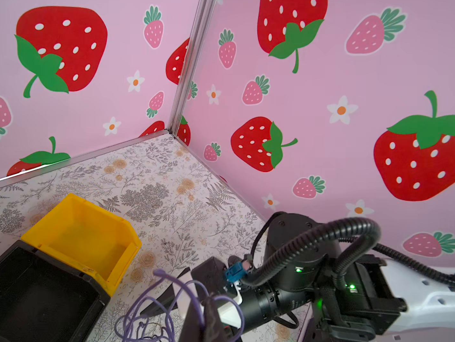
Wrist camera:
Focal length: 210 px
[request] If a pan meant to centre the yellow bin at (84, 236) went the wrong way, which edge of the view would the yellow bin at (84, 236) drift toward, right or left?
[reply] Left.
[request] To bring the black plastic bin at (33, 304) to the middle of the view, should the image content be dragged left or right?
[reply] Right.
